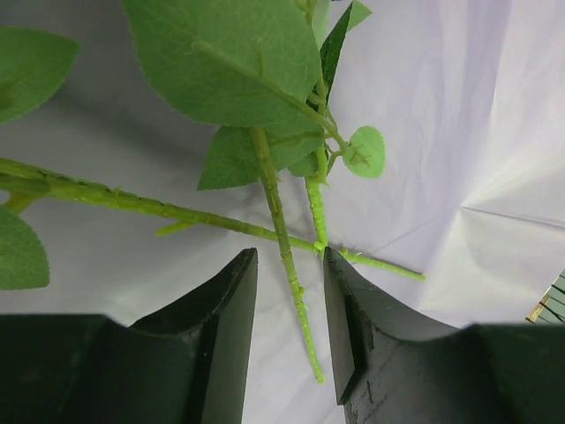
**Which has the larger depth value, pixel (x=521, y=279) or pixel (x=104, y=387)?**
pixel (x=521, y=279)

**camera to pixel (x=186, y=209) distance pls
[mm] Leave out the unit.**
134

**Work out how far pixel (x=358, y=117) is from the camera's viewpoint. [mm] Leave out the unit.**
177

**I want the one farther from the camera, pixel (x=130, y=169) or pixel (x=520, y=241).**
pixel (x=520, y=241)

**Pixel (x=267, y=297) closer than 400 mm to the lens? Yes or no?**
yes

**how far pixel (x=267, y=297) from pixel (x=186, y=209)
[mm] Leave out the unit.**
87

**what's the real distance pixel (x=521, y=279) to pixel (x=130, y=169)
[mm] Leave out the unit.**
386

